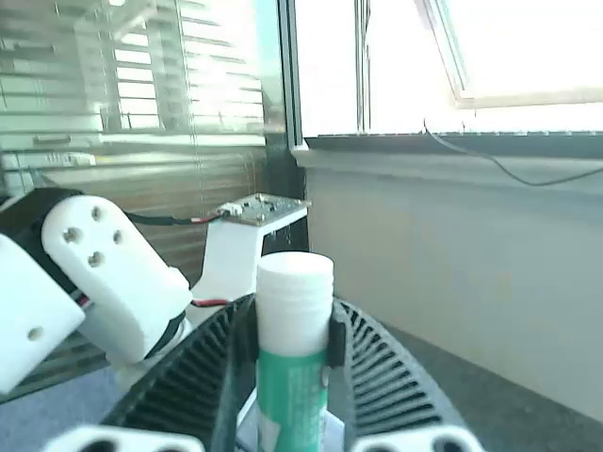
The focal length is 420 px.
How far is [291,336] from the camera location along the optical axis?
0.375ft

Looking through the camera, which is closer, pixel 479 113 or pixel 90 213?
pixel 90 213

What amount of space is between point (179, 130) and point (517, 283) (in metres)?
0.531

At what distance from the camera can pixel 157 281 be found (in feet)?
0.534

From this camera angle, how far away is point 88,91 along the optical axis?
0.596 metres

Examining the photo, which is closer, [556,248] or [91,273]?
[91,273]

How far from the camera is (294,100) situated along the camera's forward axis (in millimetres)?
749

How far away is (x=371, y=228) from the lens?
0.673 m

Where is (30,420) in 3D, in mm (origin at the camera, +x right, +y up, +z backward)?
(-338, -233, -508)

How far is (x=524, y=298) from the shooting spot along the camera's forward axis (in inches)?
19.47

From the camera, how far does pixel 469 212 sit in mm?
523

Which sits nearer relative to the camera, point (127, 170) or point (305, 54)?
point (127, 170)

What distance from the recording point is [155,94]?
64.8cm

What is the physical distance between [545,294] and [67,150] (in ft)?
2.090

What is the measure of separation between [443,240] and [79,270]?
0.497m

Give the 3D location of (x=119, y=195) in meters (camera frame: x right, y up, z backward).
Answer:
(-0.289, 0.046, -0.638)

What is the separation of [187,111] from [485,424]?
0.596 metres

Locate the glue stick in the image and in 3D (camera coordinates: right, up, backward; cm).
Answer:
(295, 348), at (-0.5, -3.3, -11.5)
